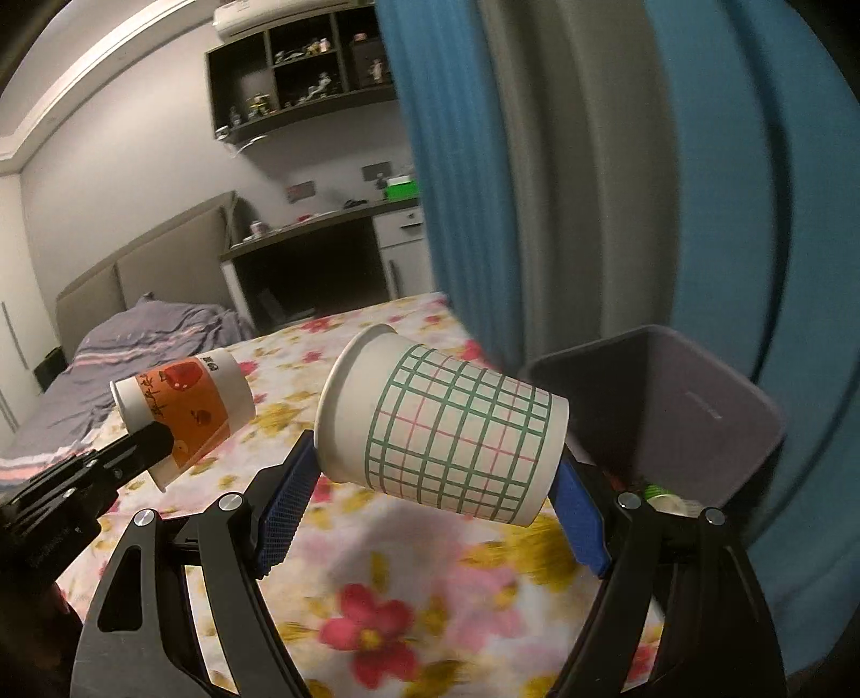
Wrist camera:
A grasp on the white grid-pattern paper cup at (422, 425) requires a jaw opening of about 5.0 centimetres.
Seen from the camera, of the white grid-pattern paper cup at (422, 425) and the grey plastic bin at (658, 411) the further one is the grey plastic bin.
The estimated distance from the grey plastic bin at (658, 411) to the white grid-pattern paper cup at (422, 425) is 43.8 centimetres.
